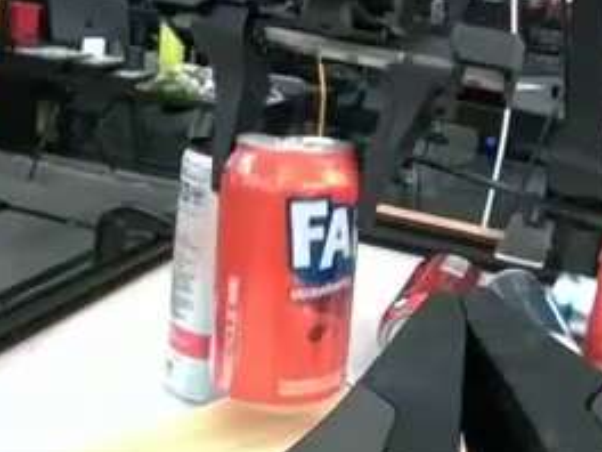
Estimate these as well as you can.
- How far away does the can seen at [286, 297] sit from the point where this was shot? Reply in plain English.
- I'd estimate 337 mm.
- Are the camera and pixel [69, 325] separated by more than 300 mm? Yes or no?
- Yes.
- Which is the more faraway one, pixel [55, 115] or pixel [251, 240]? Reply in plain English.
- Pixel [55, 115] sits farther back.
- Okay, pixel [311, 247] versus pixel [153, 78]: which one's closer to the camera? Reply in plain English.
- It's pixel [311, 247].
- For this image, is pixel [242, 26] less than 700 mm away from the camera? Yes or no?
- Yes.
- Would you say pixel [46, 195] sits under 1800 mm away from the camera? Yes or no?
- No.
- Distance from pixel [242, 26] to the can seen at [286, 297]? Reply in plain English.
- 129 mm
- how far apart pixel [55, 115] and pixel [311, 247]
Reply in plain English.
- It's about 3751 mm.
